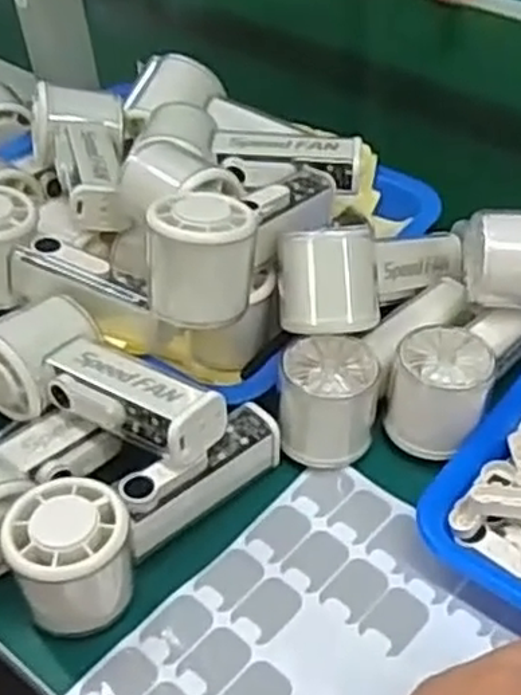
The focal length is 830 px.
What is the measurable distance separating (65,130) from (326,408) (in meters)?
0.28

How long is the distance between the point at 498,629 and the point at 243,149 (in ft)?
1.12

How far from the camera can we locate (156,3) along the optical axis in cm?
165.2

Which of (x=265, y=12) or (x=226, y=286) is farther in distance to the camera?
(x=265, y=12)

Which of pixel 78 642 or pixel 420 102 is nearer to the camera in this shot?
pixel 78 642

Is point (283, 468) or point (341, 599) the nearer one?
point (341, 599)

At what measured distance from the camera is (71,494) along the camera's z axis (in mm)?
406

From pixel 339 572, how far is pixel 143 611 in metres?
0.10

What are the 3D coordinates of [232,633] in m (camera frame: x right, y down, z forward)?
(-0.014, 0.142, 0.406)

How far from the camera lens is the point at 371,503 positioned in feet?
1.49

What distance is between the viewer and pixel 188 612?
417 millimetres

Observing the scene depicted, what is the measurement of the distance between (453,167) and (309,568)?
0.73 m

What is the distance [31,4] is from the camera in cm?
71.8

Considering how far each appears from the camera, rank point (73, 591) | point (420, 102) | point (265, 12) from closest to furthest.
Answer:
1. point (73, 591)
2. point (420, 102)
3. point (265, 12)

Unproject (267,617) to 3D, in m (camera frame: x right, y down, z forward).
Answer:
(0.004, 0.136, 0.412)

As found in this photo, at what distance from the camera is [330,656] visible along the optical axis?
1.295ft

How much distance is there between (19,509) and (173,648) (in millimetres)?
101

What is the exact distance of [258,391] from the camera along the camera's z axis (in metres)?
0.47

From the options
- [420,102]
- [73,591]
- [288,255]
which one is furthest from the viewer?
[420,102]

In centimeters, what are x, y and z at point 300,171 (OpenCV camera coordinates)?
(2.6, -11.5, 54.9)

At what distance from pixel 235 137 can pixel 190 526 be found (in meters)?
0.27

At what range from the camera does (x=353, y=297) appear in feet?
1.56

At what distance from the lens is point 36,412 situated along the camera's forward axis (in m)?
0.47
